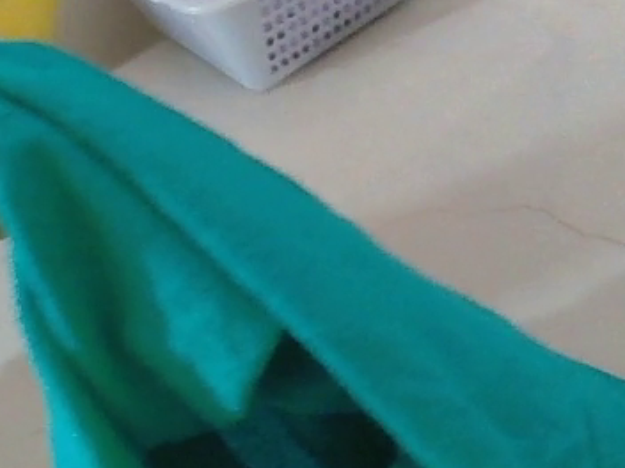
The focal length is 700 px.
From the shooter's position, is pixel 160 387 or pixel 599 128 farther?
pixel 599 128

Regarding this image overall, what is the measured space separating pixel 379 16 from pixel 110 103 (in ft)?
1.863

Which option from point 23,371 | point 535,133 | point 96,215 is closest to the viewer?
point 96,215

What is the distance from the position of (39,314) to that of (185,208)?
22mm

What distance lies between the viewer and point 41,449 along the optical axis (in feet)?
1.256

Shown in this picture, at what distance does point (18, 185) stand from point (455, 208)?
39.5 cm

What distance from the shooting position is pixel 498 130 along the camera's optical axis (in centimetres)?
48.7

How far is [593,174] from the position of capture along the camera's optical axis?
1.445 ft

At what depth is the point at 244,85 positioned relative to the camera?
1.920 ft

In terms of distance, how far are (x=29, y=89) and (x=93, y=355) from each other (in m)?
0.032

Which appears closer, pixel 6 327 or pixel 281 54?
pixel 6 327

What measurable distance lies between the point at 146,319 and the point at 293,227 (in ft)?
0.070

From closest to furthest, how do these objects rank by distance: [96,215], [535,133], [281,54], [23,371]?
[96,215] → [23,371] → [535,133] → [281,54]

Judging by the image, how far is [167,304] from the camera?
83 millimetres

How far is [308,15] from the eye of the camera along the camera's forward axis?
540 mm

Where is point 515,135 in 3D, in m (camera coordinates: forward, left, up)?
(0.479, -0.131, 0.063)

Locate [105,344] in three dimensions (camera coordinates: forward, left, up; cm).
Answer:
(8.3, 2.6, -1.4)

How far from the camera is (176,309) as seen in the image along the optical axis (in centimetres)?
8.3

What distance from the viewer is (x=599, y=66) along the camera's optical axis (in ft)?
1.664

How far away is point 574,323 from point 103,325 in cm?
33.2

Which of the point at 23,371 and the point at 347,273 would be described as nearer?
the point at 347,273

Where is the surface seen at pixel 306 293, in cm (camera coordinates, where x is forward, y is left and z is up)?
(8.2, 0.1, -0.7)

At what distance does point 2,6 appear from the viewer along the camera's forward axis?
85 millimetres
